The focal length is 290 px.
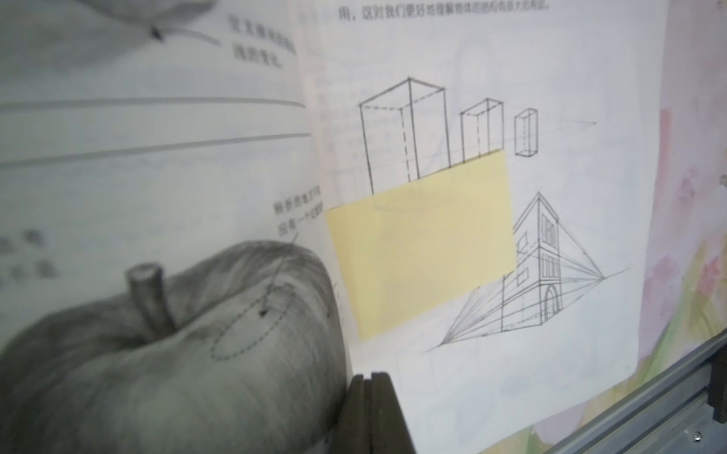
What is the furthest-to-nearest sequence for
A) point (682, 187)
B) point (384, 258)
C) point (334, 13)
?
1. point (682, 187)
2. point (384, 258)
3. point (334, 13)

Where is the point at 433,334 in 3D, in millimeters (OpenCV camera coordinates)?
(32, 45, 131)

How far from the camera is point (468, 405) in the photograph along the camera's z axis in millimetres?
148

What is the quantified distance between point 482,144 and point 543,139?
0.107 ft

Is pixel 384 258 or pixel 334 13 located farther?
pixel 384 258

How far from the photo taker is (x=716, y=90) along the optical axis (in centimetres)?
16.7

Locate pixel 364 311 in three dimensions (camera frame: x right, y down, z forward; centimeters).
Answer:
(0.1, 3.2, 11.9)

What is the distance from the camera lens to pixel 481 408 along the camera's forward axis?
15.1 cm

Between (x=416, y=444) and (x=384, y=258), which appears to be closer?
(x=384, y=258)

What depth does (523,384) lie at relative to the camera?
0.516 ft

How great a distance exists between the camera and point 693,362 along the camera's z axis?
0.23m

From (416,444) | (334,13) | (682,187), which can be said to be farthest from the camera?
(682,187)

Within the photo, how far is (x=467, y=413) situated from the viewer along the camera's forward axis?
0.15 meters

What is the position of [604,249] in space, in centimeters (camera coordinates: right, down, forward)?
(13.1, 1.1, 15.5)

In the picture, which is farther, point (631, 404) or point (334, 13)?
point (631, 404)

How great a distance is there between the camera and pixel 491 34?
0.11 metres

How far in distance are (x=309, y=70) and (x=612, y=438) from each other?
0.30 metres

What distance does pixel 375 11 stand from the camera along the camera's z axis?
9.6cm

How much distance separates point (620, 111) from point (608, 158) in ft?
0.07

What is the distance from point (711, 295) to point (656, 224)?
0.391ft

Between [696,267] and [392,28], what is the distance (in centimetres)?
26.7

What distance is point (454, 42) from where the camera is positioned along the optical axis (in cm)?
10.6

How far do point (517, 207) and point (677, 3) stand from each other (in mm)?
131
